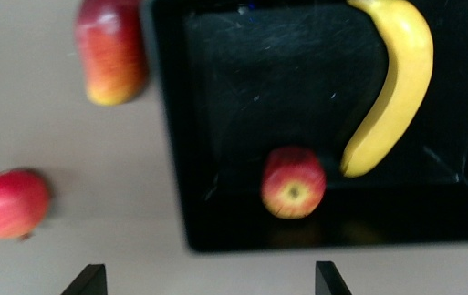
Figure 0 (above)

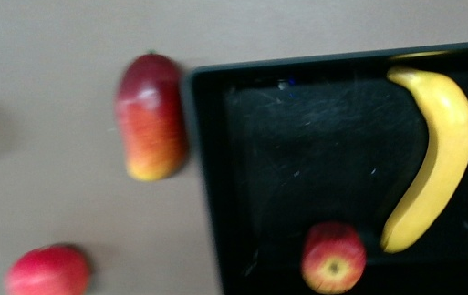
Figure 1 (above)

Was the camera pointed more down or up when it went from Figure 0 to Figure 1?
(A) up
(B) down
A
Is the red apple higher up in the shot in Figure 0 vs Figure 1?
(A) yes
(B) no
A
